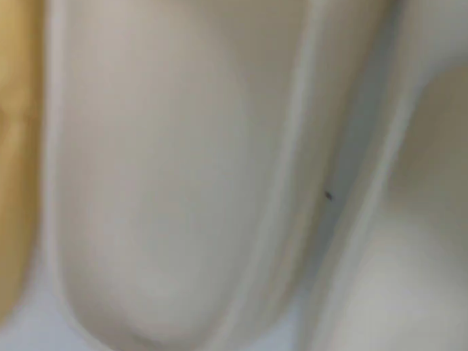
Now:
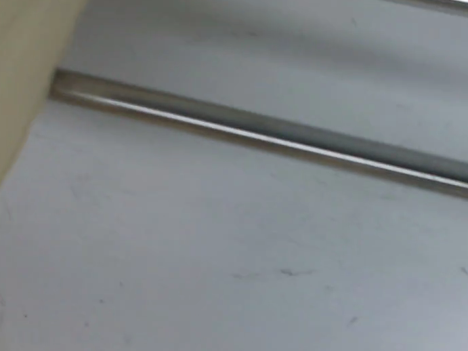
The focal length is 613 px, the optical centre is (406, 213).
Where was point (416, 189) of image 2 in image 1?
out of view
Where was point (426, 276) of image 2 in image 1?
out of view
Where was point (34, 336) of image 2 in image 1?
out of view
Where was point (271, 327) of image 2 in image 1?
out of view
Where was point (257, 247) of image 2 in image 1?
out of view
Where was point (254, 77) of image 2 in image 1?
out of view
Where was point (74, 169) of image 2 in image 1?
out of view
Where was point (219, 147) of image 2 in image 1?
out of view
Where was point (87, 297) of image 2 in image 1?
out of view
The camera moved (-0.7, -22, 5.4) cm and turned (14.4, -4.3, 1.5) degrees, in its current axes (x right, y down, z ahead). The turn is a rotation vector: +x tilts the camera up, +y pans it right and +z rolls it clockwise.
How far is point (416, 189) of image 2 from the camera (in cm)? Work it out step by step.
Same point in image 1: out of view, so can't triangulate
Depth ≈ 25.5 cm
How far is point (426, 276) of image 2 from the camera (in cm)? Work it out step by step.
Same point in image 1: out of view, so can't triangulate
Depth ≈ 24.7 cm
